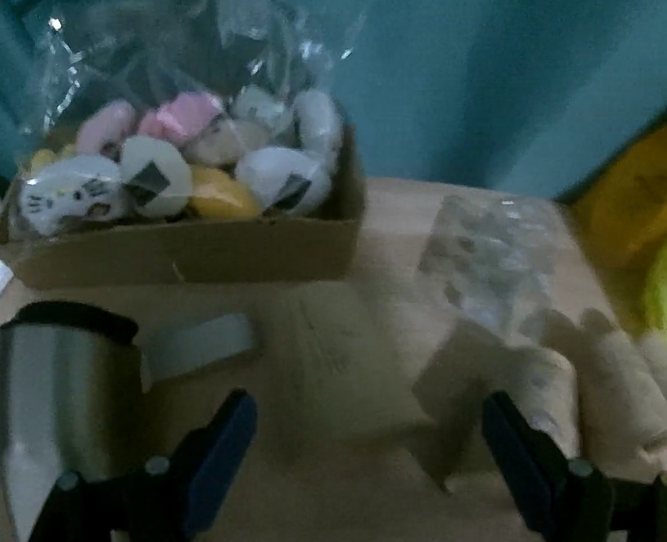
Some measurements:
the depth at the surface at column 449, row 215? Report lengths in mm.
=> The surface at column 449, row 215 sits about 290 mm away.
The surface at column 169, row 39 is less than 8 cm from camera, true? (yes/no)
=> No
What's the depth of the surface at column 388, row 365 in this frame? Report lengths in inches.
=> About 8.0 in.
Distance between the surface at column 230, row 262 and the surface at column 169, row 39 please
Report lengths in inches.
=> The distance is about 5.5 in.
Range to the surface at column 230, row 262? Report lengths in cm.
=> The depth is 20.1 cm.
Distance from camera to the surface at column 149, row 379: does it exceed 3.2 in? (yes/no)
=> Yes
